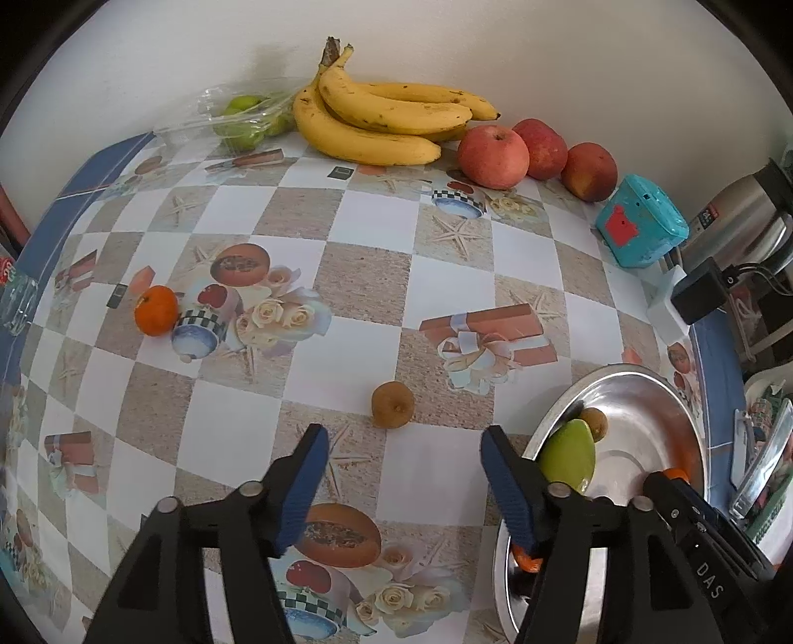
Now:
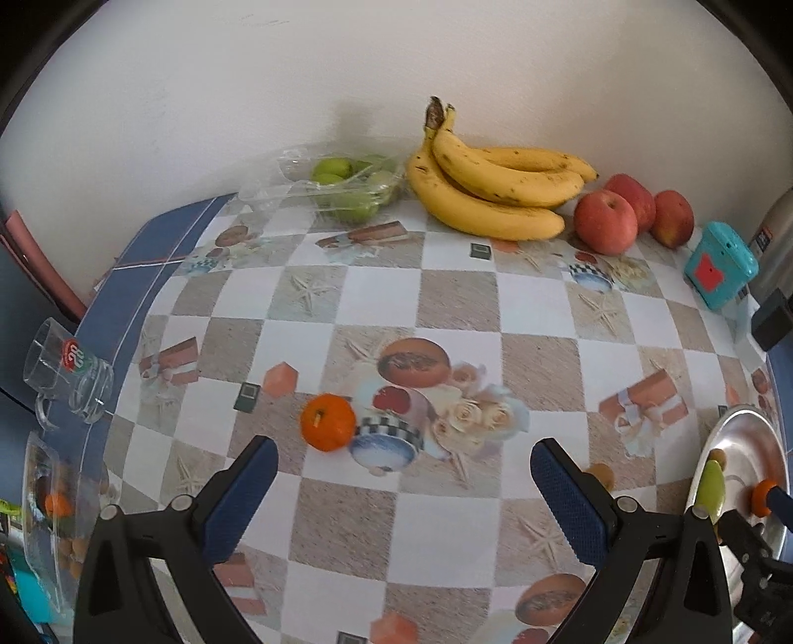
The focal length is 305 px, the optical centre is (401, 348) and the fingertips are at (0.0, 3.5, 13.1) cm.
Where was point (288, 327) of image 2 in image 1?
[159, 237]
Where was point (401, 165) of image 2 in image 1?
[289, 98]
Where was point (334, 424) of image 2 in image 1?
[153, 308]
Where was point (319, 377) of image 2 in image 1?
[168, 277]
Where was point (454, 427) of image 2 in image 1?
[255, 323]
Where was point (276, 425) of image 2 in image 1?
[129, 317]
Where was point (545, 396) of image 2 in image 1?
[355, 304]
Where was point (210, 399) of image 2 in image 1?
[93, 300]
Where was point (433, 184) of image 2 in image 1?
[311, 113]
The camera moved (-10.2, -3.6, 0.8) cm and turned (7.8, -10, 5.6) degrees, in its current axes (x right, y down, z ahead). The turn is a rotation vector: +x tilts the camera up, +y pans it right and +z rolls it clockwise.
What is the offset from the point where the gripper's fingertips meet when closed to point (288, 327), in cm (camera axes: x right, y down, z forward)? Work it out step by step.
Same point in image 1: (159, 237)
Lens distortion: too large to triangulate
Depth ≈ 24.9 cm
Right of the camera ≈ -9.7 cm
Down from the camera ≈ -1.8 cm
Offset = (right, down, depth) - fingertips = (-9.7, -1.8, 24.9) - (0.0, 3.5, 13.1) = (-9.7, -5.3, 11.8) cm
Would the fingertips close on that exact spot? no
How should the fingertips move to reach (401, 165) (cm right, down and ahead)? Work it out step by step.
Same point in image 1: (289, 98)
Lens distortion: too large to triangulate
Depth ≈ 27.8 cm
Right of the camera ≈ 0.0 cm
Down from the camera ≈ -19.2 cm
Offset = (right, down, depth) - fingertips = (0.0, -19.2, 27.8) - (0.0, 3.5, 13.1) = (0.0, -22.7, 14.7) cm
Would the fingertips close on that exact spot? no
